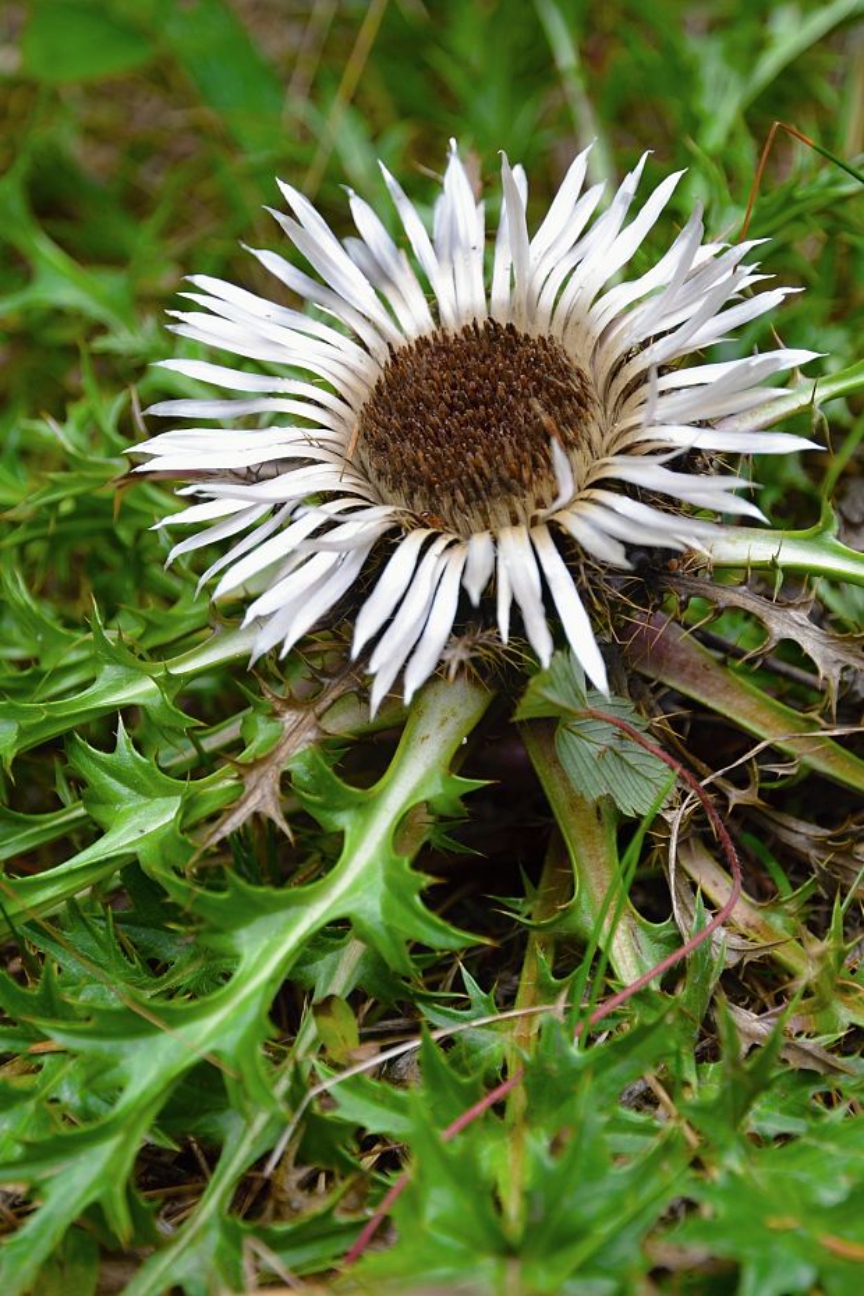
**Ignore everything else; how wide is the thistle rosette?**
88 millimetres

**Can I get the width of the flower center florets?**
32 millimetres

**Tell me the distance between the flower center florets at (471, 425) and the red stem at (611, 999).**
77 millimetres

